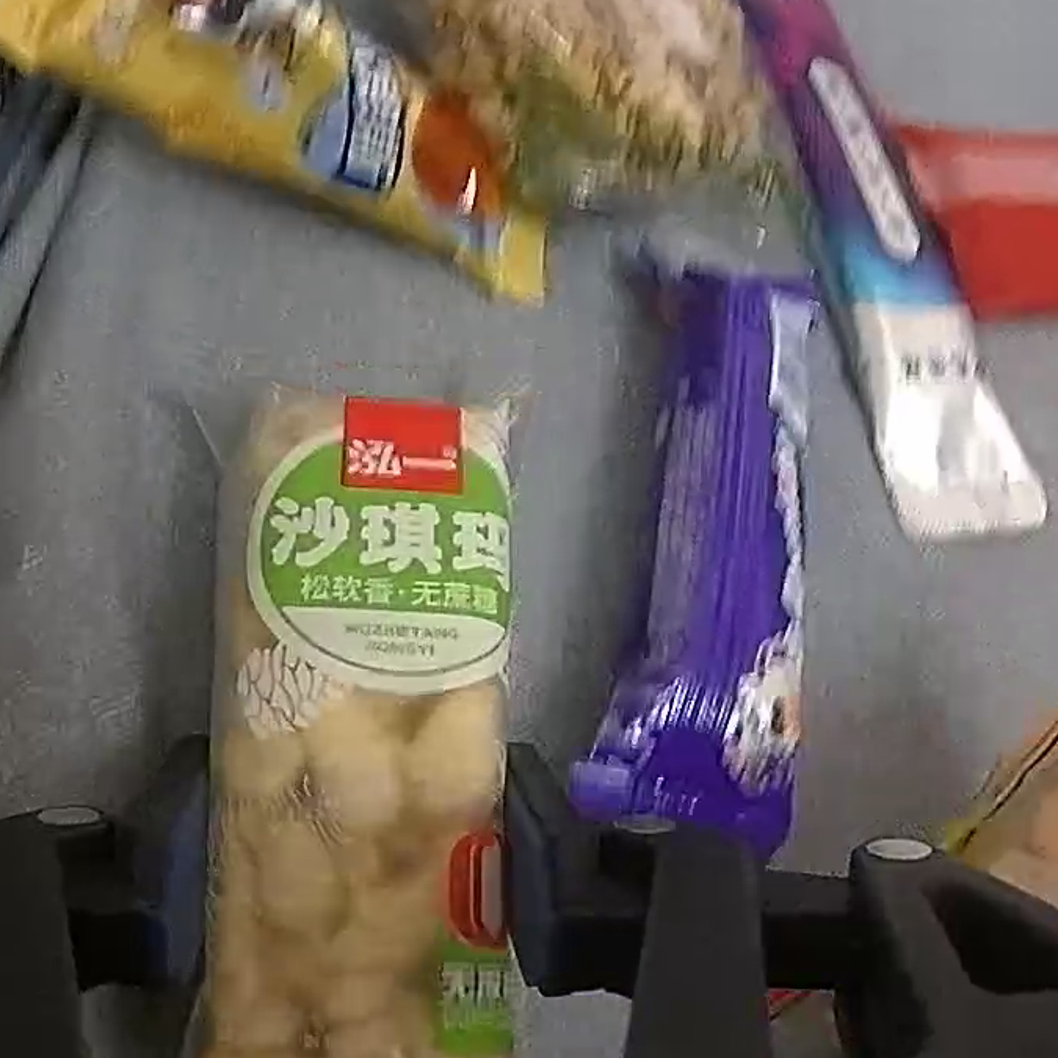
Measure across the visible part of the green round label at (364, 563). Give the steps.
Actual size: about 3.3 cm
Opposite edges: (246, 555), (510, 574)
Size in pixels = sqrt((510 - 246)^2 + (574 - 555)^2) = 265 px
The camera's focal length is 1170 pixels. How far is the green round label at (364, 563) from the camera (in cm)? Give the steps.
Distance = focal length * actual size / size in pixels = 1170 * 3.3 / 265 = 14.6 cm
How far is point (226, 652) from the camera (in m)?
0.141
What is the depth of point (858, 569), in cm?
20.3
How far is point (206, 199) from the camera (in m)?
0.212
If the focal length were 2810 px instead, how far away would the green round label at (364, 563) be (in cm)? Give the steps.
Distance = focal length * actual size / size in pixels = 2810 * 3.3 / 265 = 35.0 cm
